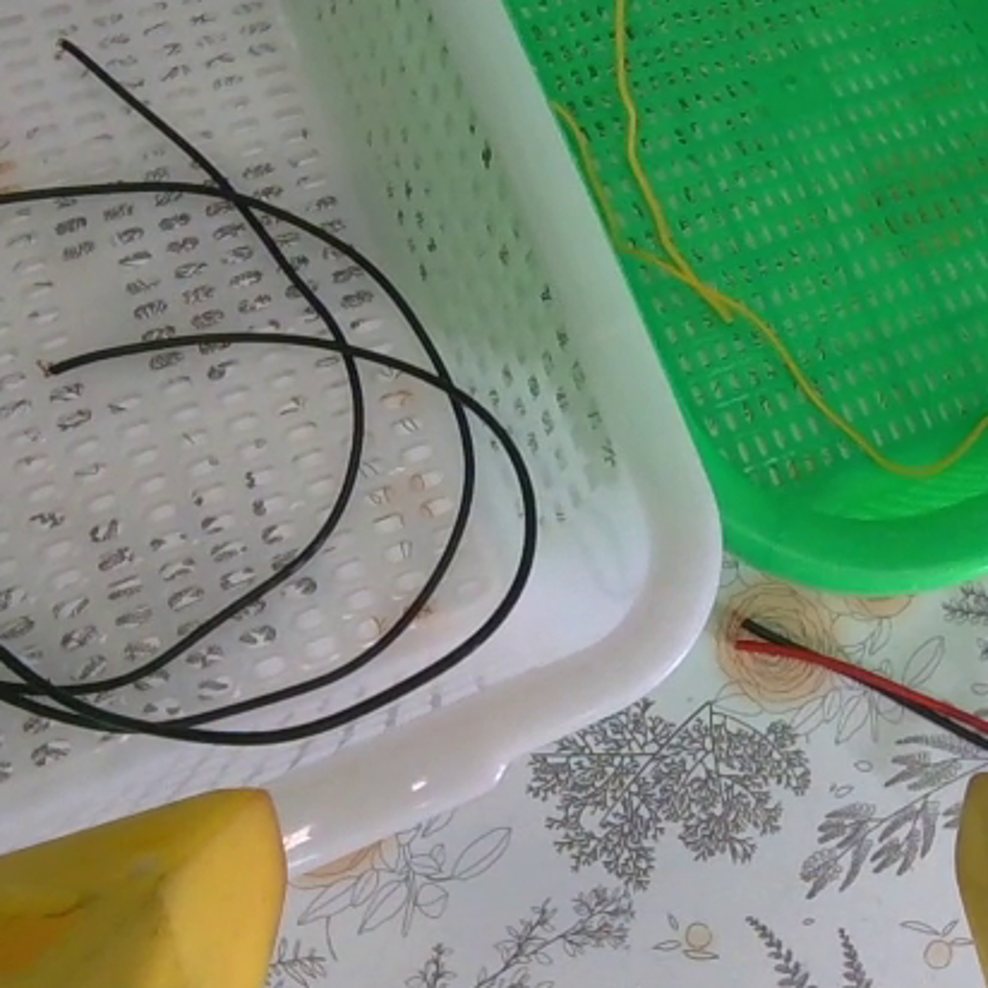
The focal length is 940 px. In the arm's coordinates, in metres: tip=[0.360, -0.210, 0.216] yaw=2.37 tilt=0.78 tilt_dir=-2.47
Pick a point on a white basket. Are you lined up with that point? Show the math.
White basket: at (643, 605)
Spot straight below the gripper: (542, 808)
Error right in the picture: about 0.017 m
Error up in the picture: about 0.041 m
Picture right, in the arm's axes = (cos(yaw), sin(yaw)) = (cos(2.37), sin(2.37)) = (-0.717, 0.697)
Picture up, in the arm's axes = (-sin(yaw), cos(yaw)) = (-0.697, -0.717)
Move = error right * picture right + error up * picture up = 0.017 * (-0.717, 0.697) + 0.041 * (-0.697, -0.717) = (-0.041, -0.018) m
New position = tip + move = (0.360, -0.210) + (-0.041, -0.018) = (0.319, -0.228) m
Length of the move = sqrt((-0.041)^2 + (-0.018)^2) = 0.045 m
Lined up (within 0.02 m)? 0.045 >= 0.02, so no
